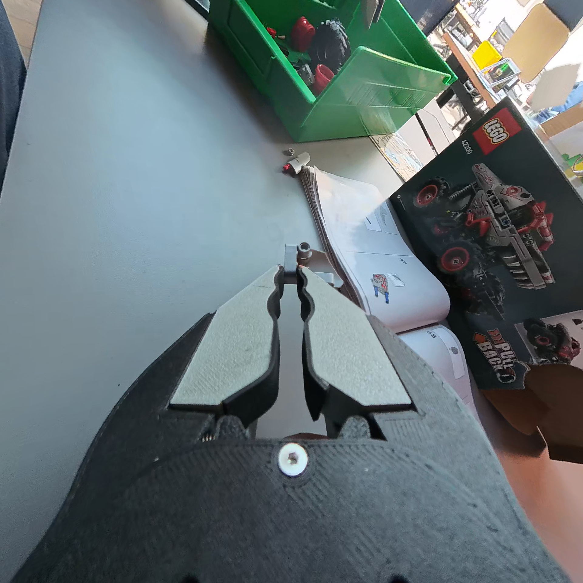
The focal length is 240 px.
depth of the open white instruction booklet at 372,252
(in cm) About 25.9 centimetres.
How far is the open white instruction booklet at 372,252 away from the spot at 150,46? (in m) About 0.291 metres.
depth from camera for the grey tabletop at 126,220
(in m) About 0.160 metres.
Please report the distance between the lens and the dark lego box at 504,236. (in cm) About 23.8 centimetres.
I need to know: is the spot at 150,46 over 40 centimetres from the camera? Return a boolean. False
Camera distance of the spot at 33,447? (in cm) About 10.5 centimetres.
